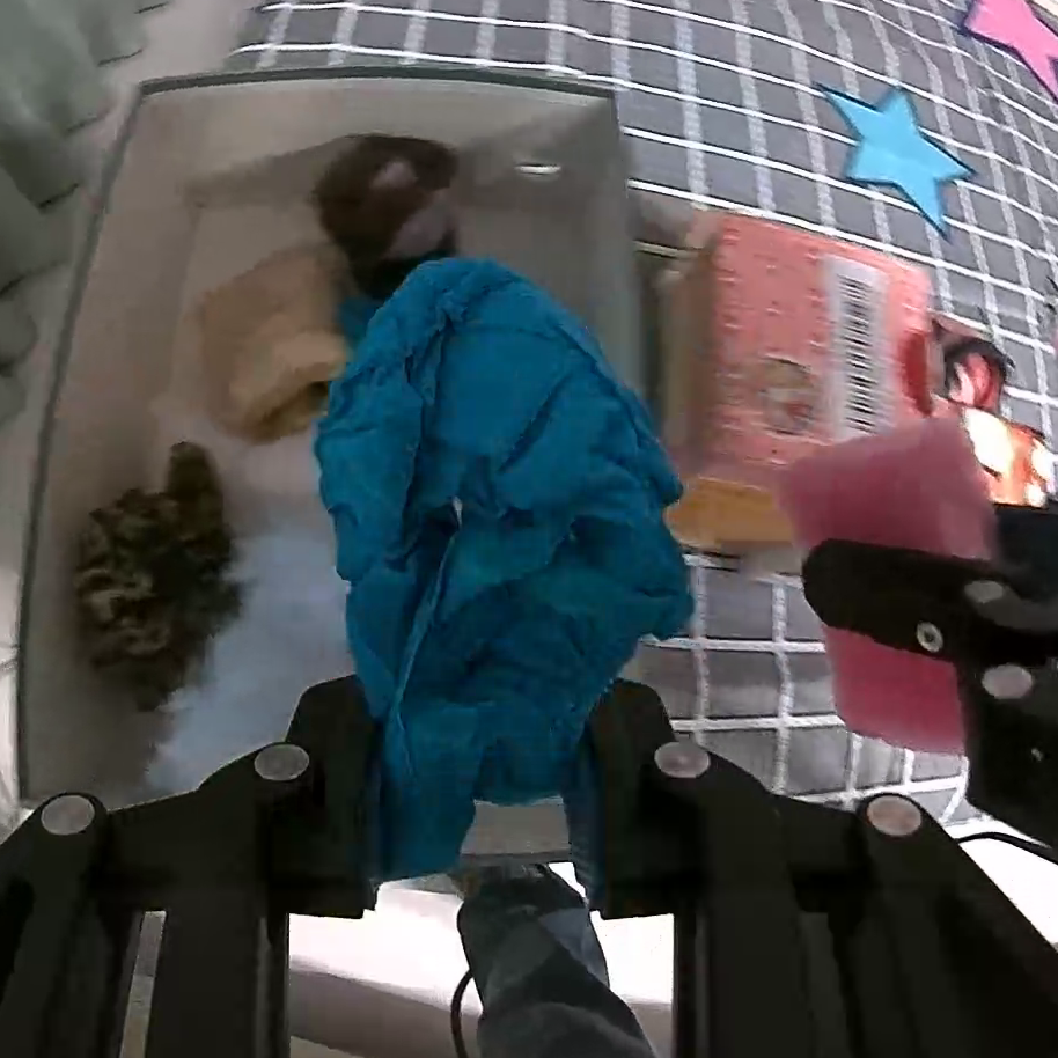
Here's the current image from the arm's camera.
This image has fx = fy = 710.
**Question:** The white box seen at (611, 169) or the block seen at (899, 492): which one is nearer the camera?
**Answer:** The block is closest.

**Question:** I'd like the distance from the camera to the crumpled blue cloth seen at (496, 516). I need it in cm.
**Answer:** Roughly 8 centimeters.

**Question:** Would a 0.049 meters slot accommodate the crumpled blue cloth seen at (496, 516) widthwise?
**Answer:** Yes.

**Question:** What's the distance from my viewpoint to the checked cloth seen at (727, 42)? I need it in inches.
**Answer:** 15 inches from the camera.

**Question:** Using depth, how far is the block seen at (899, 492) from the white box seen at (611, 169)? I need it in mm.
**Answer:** I get 190 millimeters.

